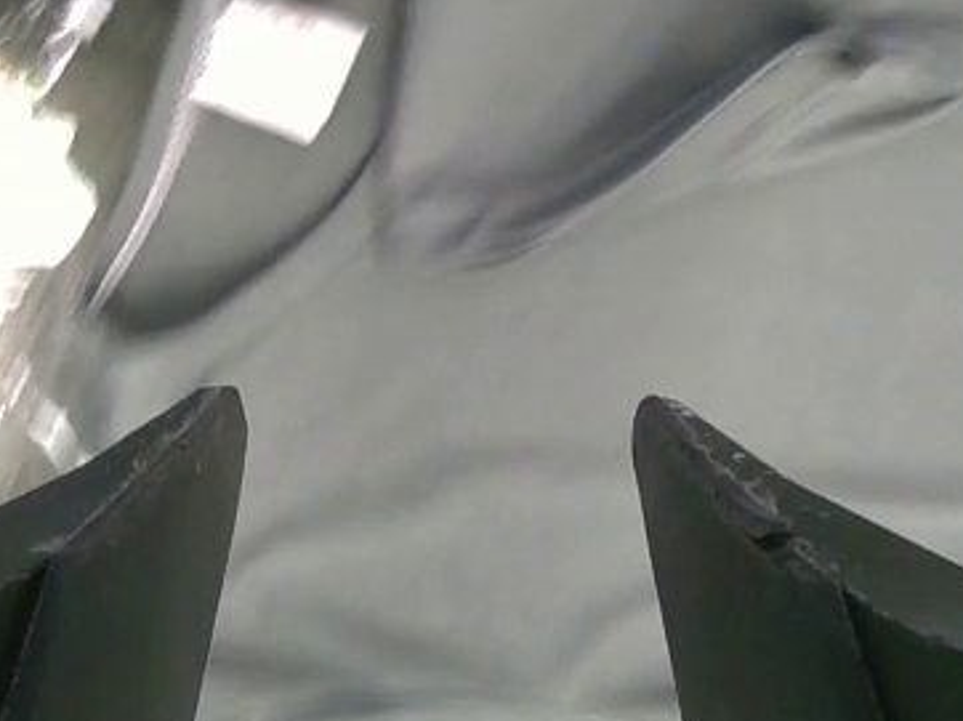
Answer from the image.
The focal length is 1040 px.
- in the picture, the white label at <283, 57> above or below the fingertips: above
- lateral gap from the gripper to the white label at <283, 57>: left: 3.9 cm
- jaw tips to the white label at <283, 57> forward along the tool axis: 11.9 cm
